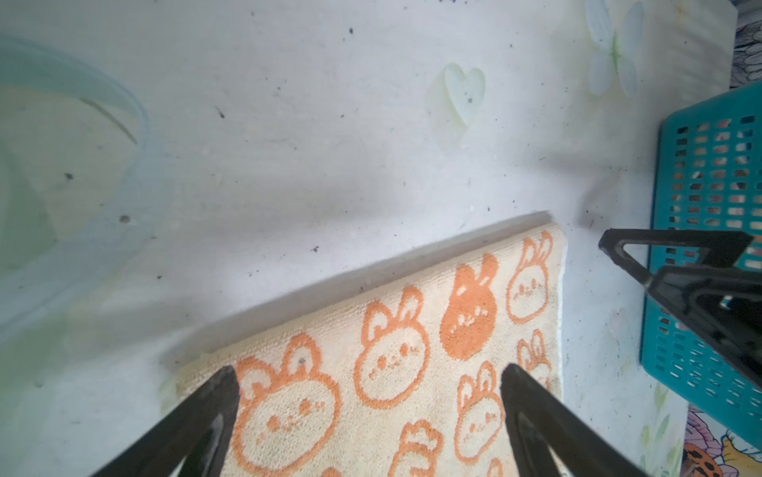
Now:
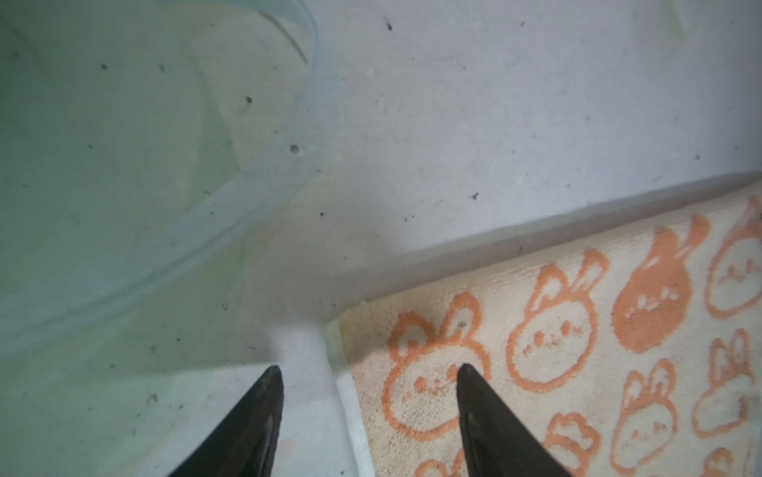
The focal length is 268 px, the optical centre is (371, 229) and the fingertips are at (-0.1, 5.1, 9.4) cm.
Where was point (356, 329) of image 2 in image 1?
[196, 381]
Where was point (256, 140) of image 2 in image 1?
[79, 212]
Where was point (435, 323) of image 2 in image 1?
[274, 364]
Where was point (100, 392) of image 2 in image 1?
out of view
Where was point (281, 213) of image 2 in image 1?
[111, 280]
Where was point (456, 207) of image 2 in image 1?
[298, 259]
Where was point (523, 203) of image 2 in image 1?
[359, 251]
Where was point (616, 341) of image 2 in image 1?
[446, 353]
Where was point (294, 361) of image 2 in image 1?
[130, 428]
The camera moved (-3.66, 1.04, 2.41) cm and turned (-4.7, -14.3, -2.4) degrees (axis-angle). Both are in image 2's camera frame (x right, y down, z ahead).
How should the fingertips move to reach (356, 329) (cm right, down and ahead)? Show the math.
Match in image 1: (196, 381)
Lens distortion: small
Corrected for the turn = (196, 381) rotated by (4.7, 14.3, 2.4) degrees = (279, 333)
Parallax in x = 279 - 356 = -77 px
Pixels from centre = 279 - 371 = -92 px
Depth = (focal length * move right - pixels from centre * move ahead) / parallax = (268 * (-3.66) - (-92) * 2.41) / (-77) = (-980.88 - (-221.72)) / (-77) = -759.16 / (-77) = 9.9 cm
Right of the camera ~ -0.6 cm
Down from the camera ~ 3.4 cm
Offset = (right, down, depth) - fingertips = (-0.6, 3.4, 9.9) - (-0.1, 5.1, 9.4) = (-0.5, -1.7, 0.5) cm
Would the fingertips close on that exact spot? maybe
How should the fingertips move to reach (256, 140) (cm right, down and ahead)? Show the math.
Match in image 1: (79, 212)
Lens distortion: small
Corrected for the turn = (79, 212) rotated by (4.7, 14.3, 2.4) degrees = (195, 186)
Parallax in x = 195 - 256 = -61 px
Pixels from centre = 195 - 371 = -176 px
Depth = (focal length * move right - pixels from centre * move ahead) / parallax = (268 * (-3.66) - (-176) * 2.41) / (-61) = (-980.88 - (-424.16)) / (-61) = -556.72 / (-61) = 9.1 cm
Right of the camera ~ -3.9 cm
Down from the camera ~ -2.8 cm
Offset = (right, down, depth) - fingertips = (-3.9, -2.8, 9.1) - (-0.1, 5.1, 9.4) = (-3.8, -7.9, -0.3) cm
Would the fingertips close on that exact spot? no
